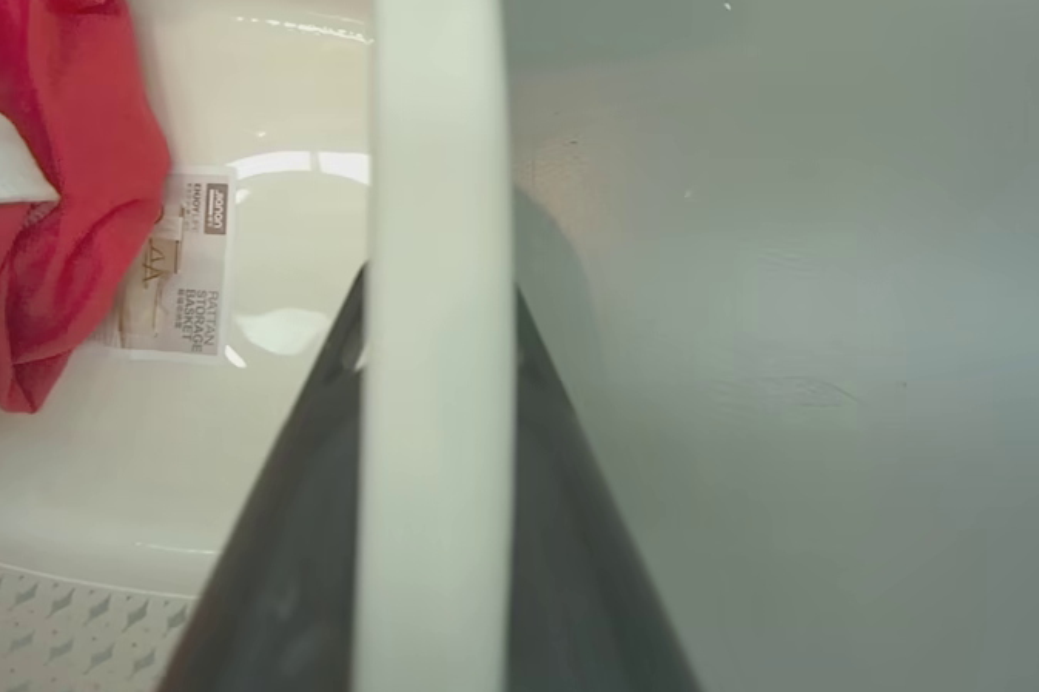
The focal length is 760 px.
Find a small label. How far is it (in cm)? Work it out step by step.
Position in the image: (179, 265)
Opposite edges: (157, 350), (169, 181)
Span in the image = √((169 − 157)² + (350 − 181)²) = 169 px
True span ≈ 5.0 cm
Distance = focal length × true span ÷ span in the image = 760 × 5.0 ÷ 169 = 22.5 cm
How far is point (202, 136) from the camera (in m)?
0.220
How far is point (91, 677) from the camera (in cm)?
19.4
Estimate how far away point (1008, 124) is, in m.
0.196
